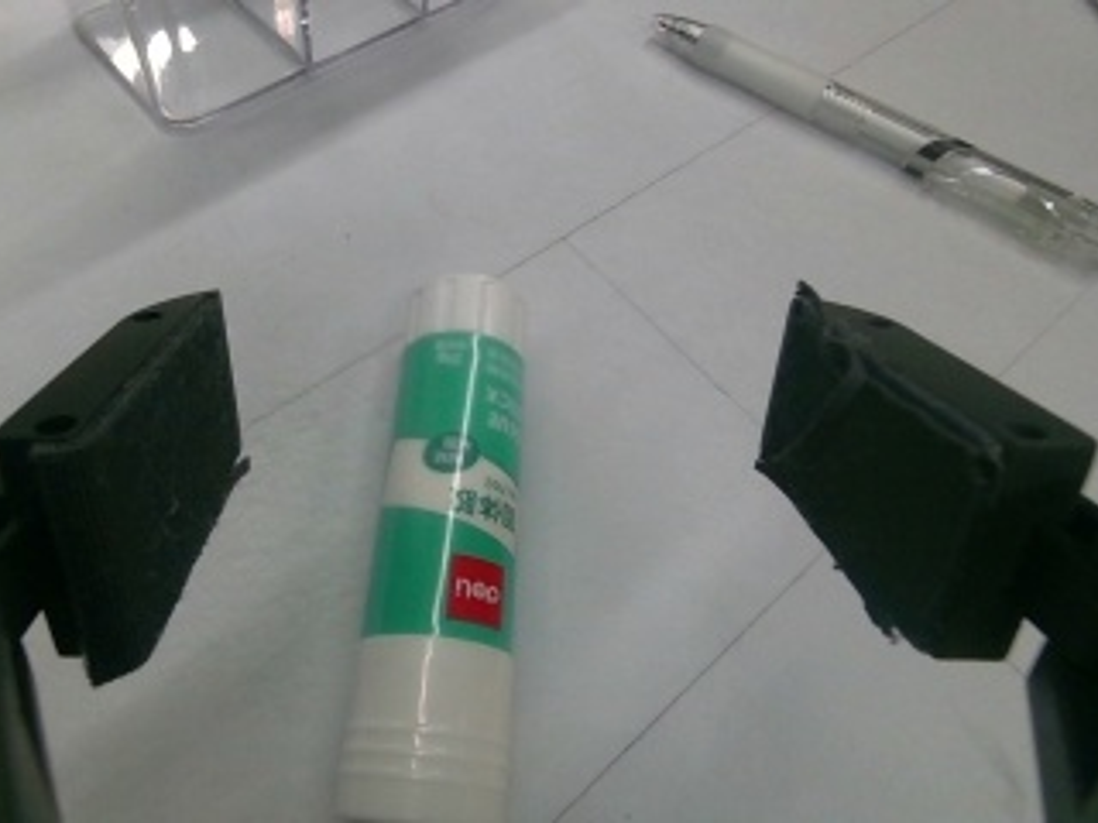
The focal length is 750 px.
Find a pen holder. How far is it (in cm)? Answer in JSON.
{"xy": [197, 53], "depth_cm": 20.8}
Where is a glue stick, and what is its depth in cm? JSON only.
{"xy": [423, 749], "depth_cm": 10.8}
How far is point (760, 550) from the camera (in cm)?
15.1
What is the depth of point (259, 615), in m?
0.136
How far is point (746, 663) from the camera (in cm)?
14.0
